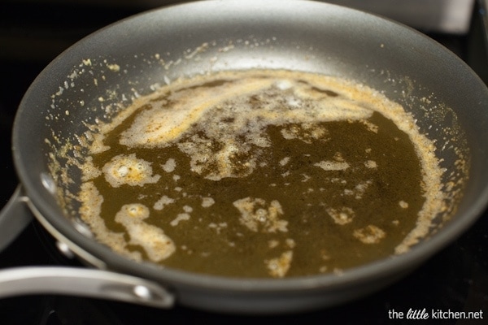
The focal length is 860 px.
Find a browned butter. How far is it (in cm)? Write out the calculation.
Location: (259, 177)
Endpoints: (84, 179), (440, 172)
Span in the image = √((440 - 84)² + (179 - 172)²) = 356 px
Physical span ≈ 19.5 cm
Distance = focal length · physical span / span in the image = 860 · 19.5 / 356 = 47.1 cm
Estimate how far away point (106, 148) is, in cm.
49.0
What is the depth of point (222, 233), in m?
0.434
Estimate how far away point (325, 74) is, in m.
0.552
